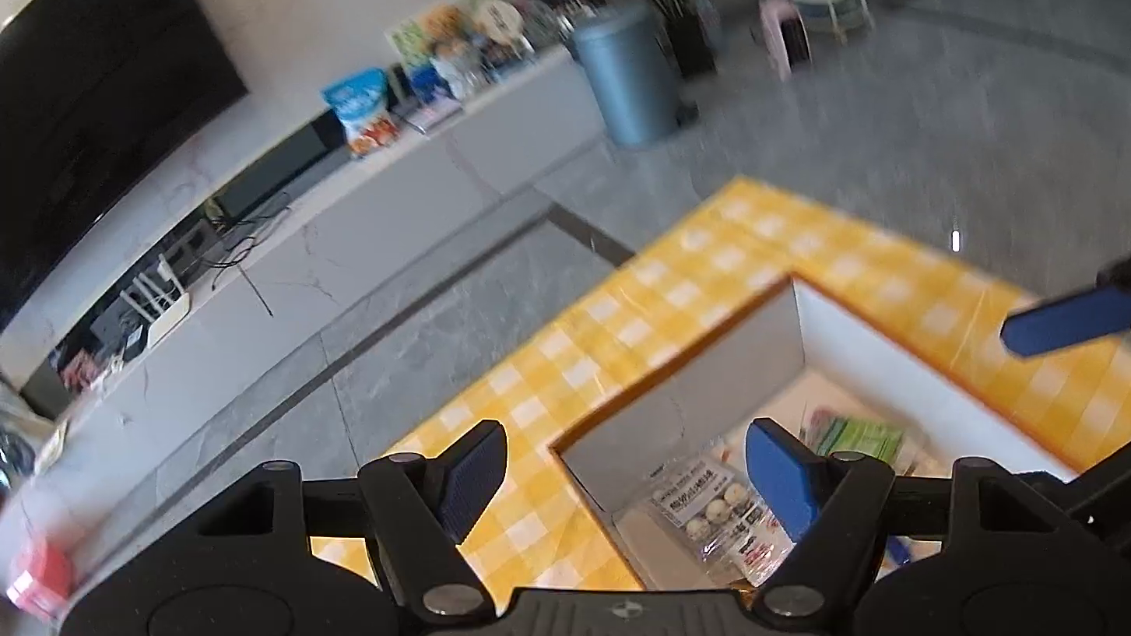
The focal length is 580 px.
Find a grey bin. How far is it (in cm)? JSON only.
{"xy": [633, 79], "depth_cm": 154.2}
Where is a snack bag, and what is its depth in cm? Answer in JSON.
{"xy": [356, 97], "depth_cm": 151.8}
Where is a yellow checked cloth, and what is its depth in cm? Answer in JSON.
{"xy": [1087, 399], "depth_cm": 33.3}
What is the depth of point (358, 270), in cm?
153.2
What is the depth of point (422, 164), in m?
1.52
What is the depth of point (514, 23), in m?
1.64
